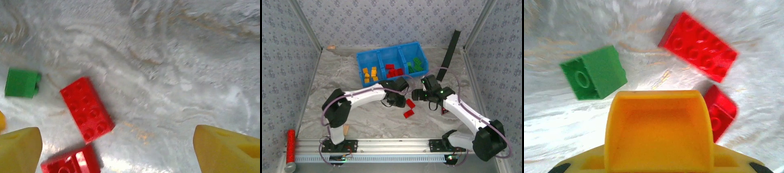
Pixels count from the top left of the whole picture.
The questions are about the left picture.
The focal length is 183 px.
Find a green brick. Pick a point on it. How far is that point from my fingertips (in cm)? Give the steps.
Where the fingertips would meet: pixel (117, 135), depth ≈ 9.3 cm
Green brick: pixel (22, 83), depth ≈ 20.3 cm
Ahead = object depth − fingertip depth = 20.3 − 9.3 = 11.0 cm
Right of the fingertips ≈ -10.6 cm
Down from the fingertips ≈ -1.6 cm
Straight-line distance = √(ahead² + right² + down²) = √(11.0² + (-10.6)² + (-1.6)²) = 15.4 cm
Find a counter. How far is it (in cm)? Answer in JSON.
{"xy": [176, 48], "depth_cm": 19.4}
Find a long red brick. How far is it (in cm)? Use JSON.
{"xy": [87, 109], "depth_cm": 18.9}
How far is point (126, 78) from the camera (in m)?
0.203
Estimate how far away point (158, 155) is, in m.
0.190
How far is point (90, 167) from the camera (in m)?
0.188
